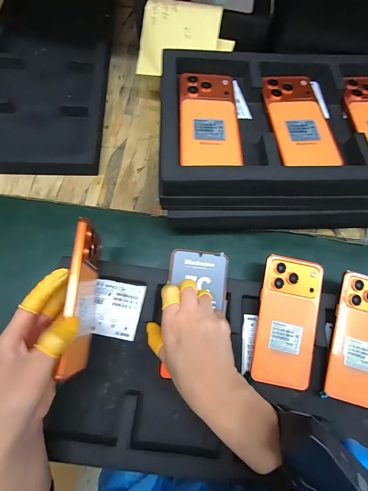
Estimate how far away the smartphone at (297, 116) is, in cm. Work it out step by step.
Opposite edges: (286, 76), (314, 166)
True size across the view ≈ 12.5 cm
Size in pixels = √((314 − 286)² + (166 − 76)²) = 94 px
Focal length ≈ 240 px
Distance = focal length × true size ÷ size in pixels = 240 × 12.5 ÷ 94 = 31.9 cm
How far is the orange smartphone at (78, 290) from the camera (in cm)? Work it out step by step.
Opposite edges: (87, 219), (65, 380)
True size across the view ≈ 18.3 cm
Size in pixels = √((87 − 65)² + (380 − 219)²) = 162 px
Distance = focal length × true size ÷ size in pixels = 240 × 18.3 ÷ 162 = 27.1 cm
